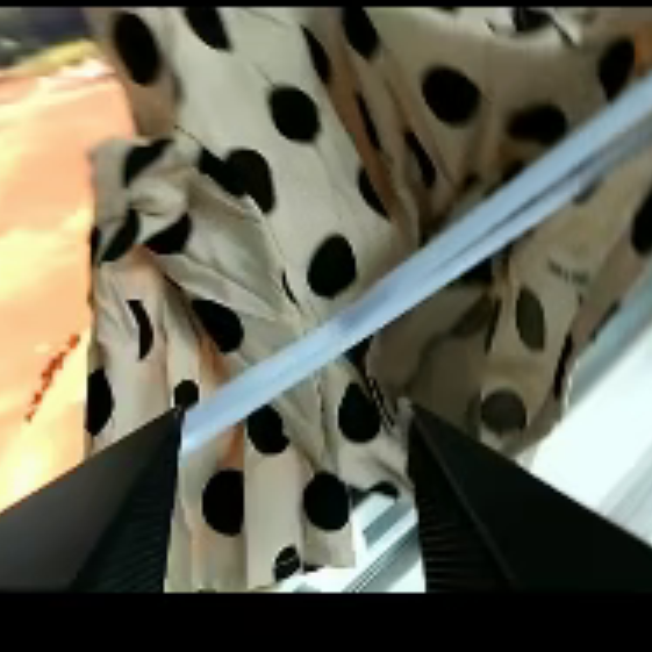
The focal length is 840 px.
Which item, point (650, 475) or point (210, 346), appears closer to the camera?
point (210, 346)

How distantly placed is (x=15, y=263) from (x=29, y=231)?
0.015m

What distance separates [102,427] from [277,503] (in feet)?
0.288

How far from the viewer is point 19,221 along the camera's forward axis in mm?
342

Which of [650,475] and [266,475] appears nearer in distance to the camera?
[266,475]

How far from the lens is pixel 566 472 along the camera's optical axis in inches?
19.34

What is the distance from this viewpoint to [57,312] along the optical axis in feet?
1.145

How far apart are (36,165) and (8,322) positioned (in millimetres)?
68

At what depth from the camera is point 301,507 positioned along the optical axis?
0.379 m

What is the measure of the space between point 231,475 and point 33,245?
0.132 meters

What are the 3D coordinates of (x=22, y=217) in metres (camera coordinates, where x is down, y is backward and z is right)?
(-0.045, -0.343, -0.127)

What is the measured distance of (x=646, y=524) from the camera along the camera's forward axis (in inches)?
19.52

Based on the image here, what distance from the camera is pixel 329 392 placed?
0.368 m

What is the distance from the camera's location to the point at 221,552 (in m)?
0.367

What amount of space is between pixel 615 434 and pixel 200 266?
0.300 m

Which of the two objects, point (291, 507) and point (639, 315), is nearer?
point (291, 507)

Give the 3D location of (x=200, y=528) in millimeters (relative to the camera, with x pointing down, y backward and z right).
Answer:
(89, -366, -55)

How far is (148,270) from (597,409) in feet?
1.001

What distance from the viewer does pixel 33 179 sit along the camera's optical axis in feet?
1.135

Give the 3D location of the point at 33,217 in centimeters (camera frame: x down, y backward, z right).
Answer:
(-4.6, -34.5, -12.3)

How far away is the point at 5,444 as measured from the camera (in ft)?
1.098
